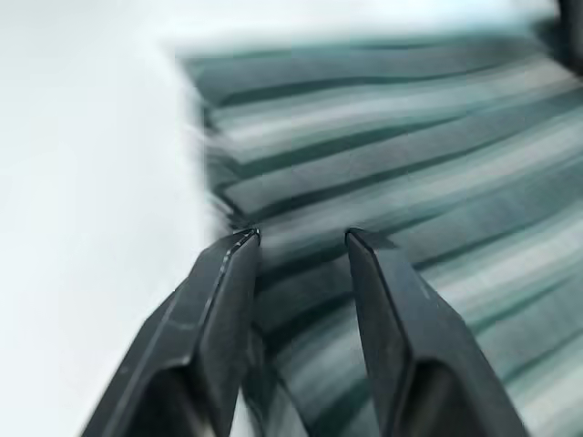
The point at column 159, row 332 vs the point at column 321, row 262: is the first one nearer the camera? Yes.
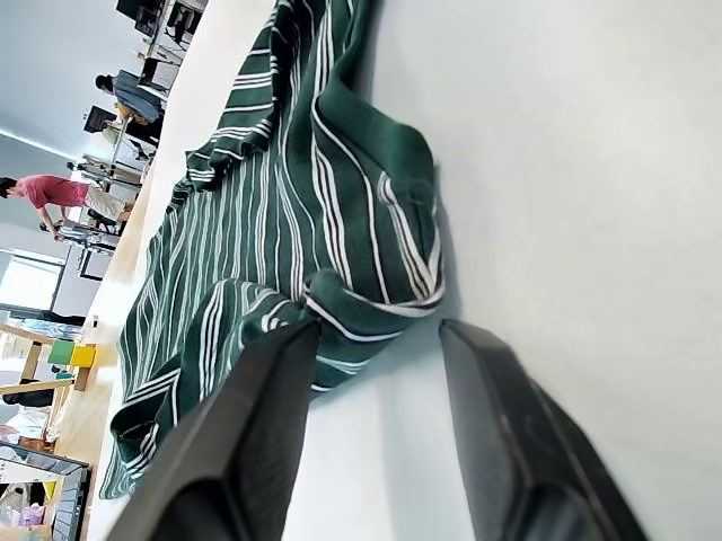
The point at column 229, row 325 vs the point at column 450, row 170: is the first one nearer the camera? No.
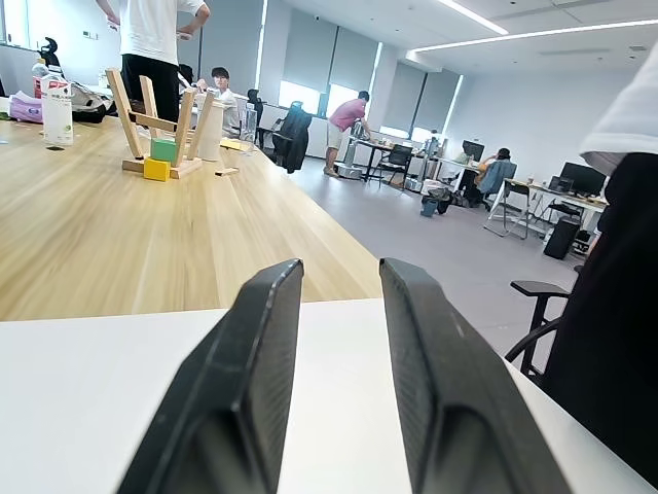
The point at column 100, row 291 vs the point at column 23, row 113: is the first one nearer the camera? Yes.
